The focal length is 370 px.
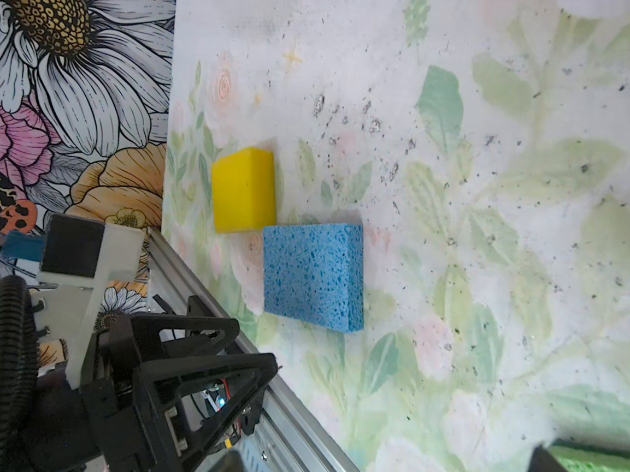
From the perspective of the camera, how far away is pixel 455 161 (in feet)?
0.682

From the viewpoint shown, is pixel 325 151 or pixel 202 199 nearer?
pixel 325 151

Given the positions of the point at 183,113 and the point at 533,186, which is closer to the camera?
the point at 533,186

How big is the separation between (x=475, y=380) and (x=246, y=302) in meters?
0.284

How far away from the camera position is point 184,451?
221mm

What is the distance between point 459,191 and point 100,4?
577mm

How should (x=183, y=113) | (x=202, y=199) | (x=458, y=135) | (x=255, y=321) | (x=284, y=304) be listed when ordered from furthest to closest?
(x=183, y=113), (x=202, y=199), (x=255, y=321), (x=284, y=304), (x=458, y=135)

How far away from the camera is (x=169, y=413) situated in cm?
21.6

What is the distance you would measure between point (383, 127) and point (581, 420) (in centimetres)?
20.1

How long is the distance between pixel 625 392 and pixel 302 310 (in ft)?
0.748

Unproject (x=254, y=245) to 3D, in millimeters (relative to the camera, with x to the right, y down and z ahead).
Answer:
(-60, 11, 410)

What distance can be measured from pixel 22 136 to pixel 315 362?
1.666 ft

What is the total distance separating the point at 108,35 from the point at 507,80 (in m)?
0.580

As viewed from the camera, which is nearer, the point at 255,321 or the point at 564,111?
the point at 564,111

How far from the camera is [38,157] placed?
1.947 feet

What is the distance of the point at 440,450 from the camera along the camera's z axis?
0.716 ft

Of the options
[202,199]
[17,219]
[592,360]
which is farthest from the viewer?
[17,219]

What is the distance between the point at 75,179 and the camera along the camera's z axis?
62.4 cm

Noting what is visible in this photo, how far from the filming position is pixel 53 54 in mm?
566

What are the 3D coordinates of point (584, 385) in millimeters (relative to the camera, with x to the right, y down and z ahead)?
(128, 67, 150)

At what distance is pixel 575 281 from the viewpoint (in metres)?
0.154

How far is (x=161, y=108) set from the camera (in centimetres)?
64.9

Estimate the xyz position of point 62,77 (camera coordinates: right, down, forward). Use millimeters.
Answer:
(-326, -196, 578)
